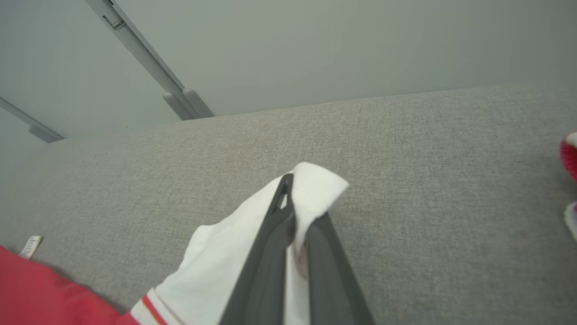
Point (439, 25) has a depth from the camera of 33.0 centimetres.
The camera sees point (300, 71) at a depth of 46.8 centimetres.
The segment joining point (445, 192) and point (171, 38) has a length of 57.2 centimetres.
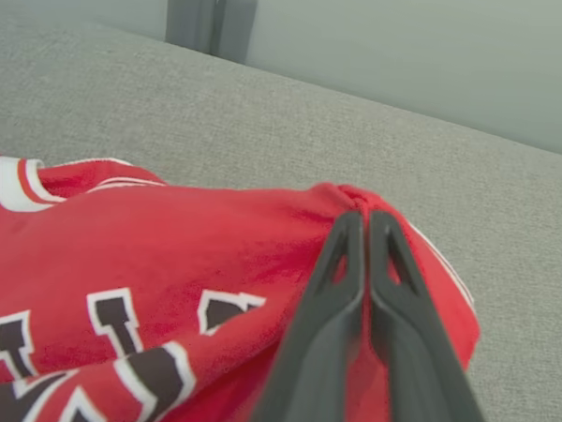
Point (483, 24) has a depth from the camera of 55.4 centimetres.
The camera sees point (216, 43) at a depth of 63.5 centimetres.
The segment joining point (227, 130) and point (216, 43) has a length of 37.7 centimetres.
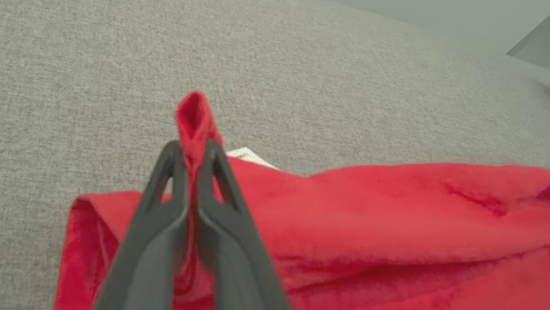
Point (501, 241) has a depth from the camera of 23.9 centimetres.
The camera sees point (545, 151) at a depth of 36.5 centimetres.
The segment joining point (501, 241) and point (134, 127) has a length of 19.7 centimetres.
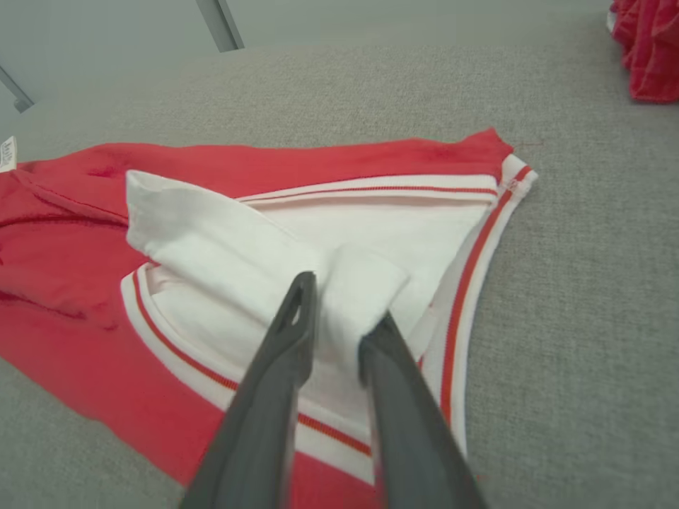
Point (346, 201) has a depth from the camera of 15.8 centimetres.
The camera sees point (230, 161) at a depth of 20.4 centimetres.
The segment joining point (192, 238) and point (230, 161) has a length of 7.5 centimetres.
